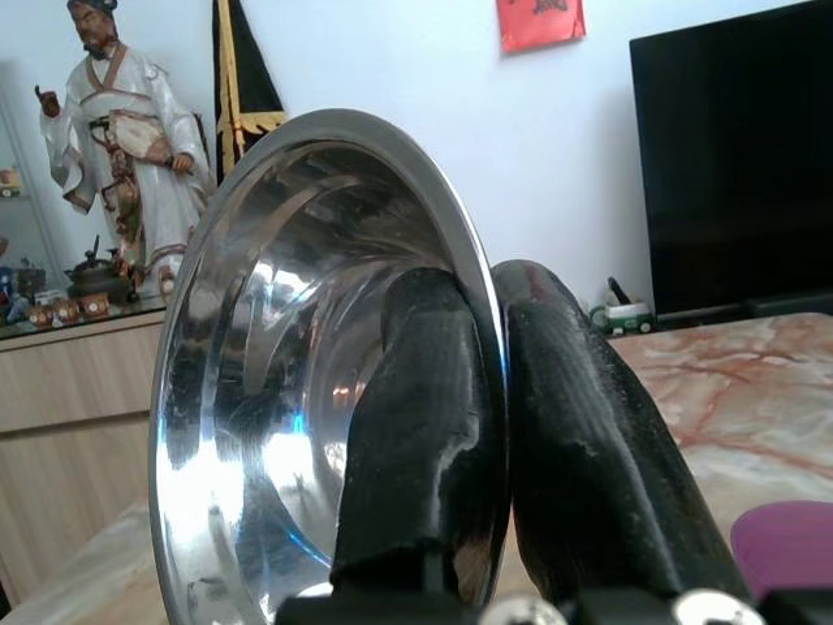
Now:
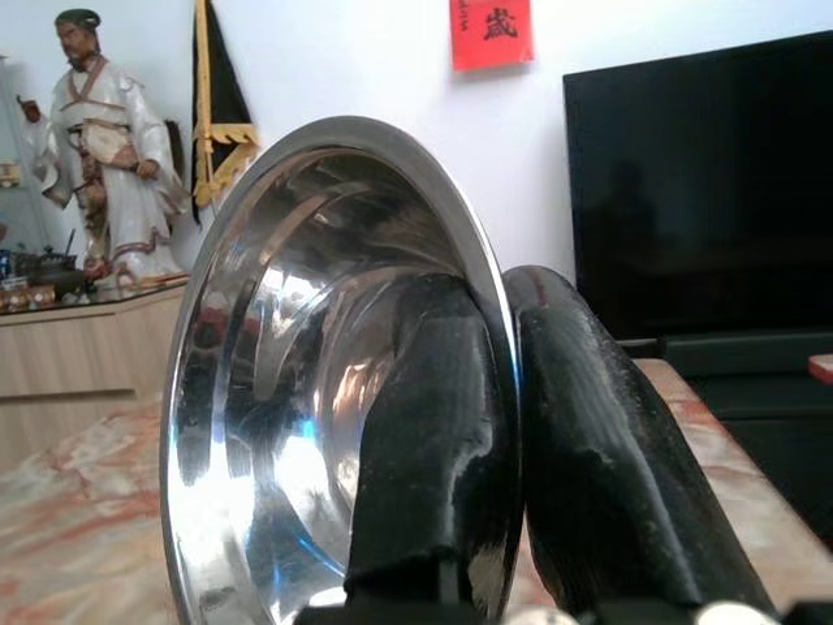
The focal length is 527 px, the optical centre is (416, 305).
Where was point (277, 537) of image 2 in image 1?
moved
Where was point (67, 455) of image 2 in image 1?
hidden
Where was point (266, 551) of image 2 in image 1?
moved
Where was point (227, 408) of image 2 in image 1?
moved
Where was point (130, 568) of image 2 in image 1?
hidden
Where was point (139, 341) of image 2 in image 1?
hidden
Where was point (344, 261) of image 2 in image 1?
moved
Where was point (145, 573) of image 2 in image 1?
hidden
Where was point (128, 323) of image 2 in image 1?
hidden
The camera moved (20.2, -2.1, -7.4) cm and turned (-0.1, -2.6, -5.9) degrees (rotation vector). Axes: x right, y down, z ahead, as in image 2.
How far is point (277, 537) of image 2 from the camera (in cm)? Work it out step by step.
Match in image 1: it moved, so can't triangulate
Depth ≈ 15.9 cm
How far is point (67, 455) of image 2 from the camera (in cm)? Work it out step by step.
Match in image 1: hidden, so can't triangulate
Depth ≈ 72.7 cm
